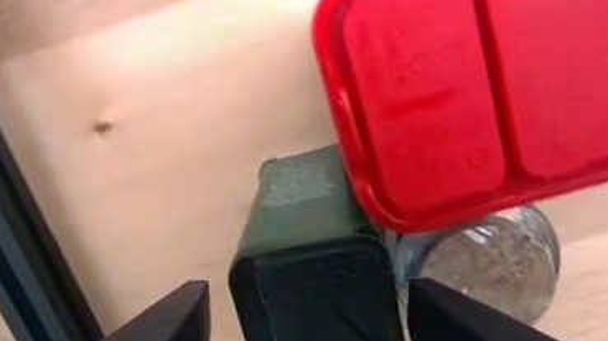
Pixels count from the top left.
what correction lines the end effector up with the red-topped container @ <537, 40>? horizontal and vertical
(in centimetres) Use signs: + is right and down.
(3.6, -5.2)
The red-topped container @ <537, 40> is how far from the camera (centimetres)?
8.5
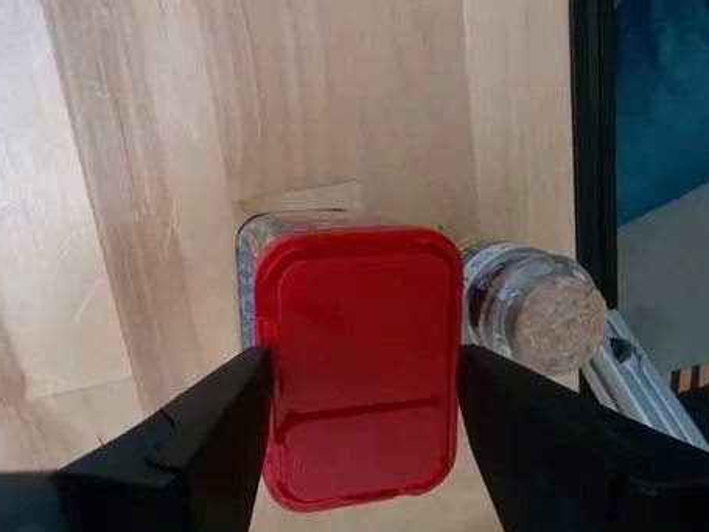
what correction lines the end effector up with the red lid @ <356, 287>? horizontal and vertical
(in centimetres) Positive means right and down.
(0.0, -1.9)
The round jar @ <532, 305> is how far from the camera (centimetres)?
14.4
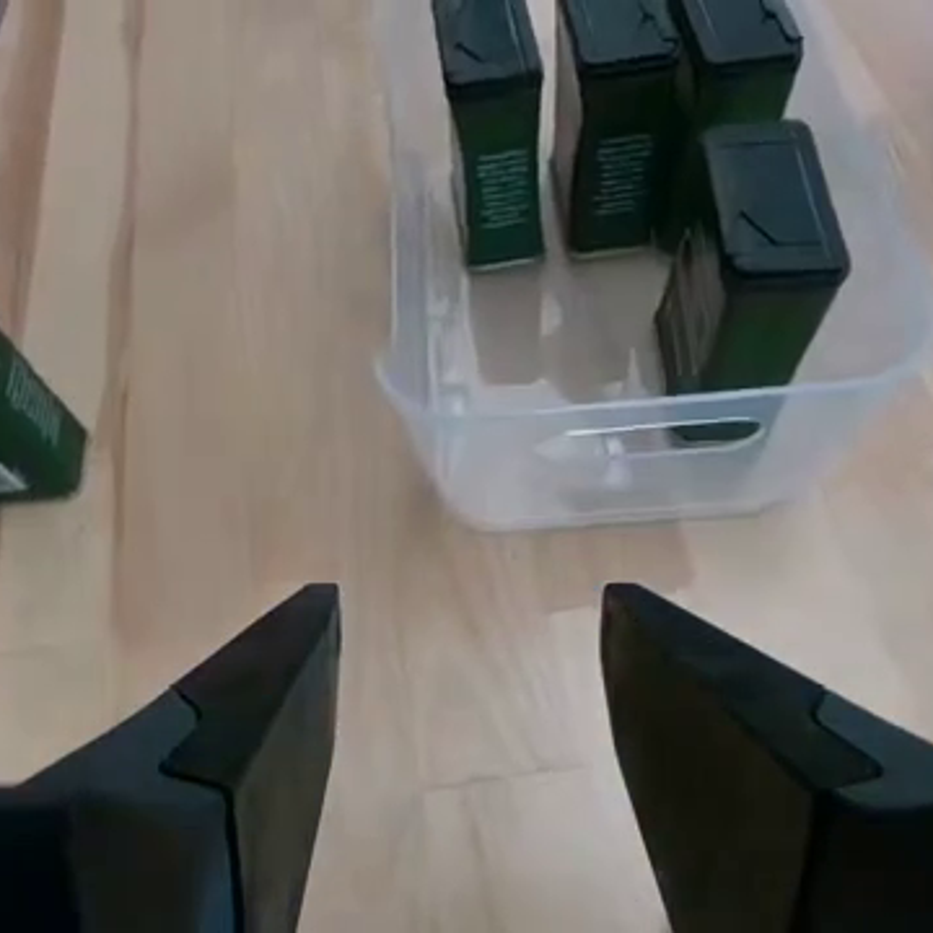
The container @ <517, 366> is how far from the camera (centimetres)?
30.8
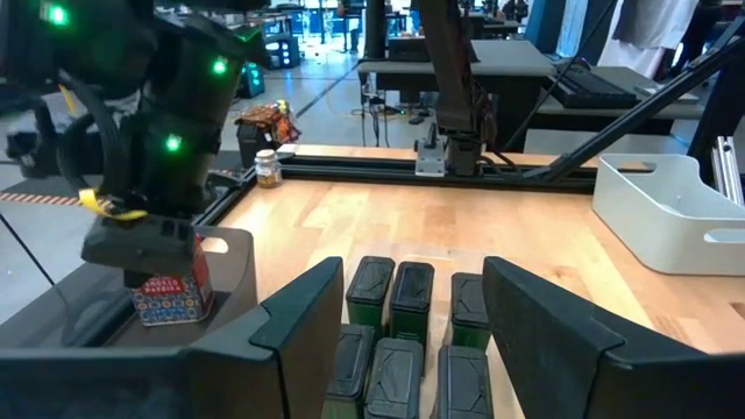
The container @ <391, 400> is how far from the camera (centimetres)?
21.5
